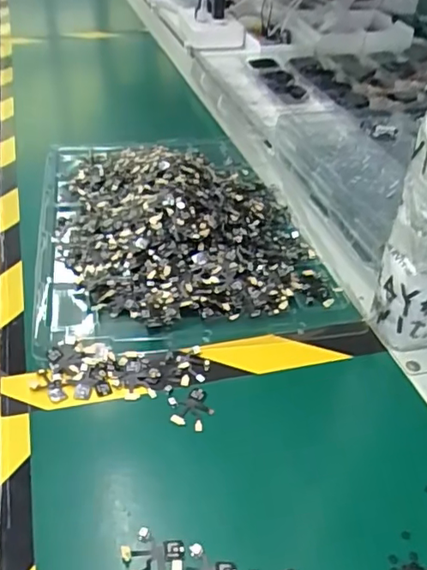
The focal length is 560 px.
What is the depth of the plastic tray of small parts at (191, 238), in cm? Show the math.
Opposite edges: (32, 328), (350, 304)
Physical size ≈ 32.0 cm
Size in the image = √((350 − 32)² + (328 − 304)²) = 319 px
Depth = focal length × physical size / size in the image = 560 × 32.0 / 319 = 56.2 cm
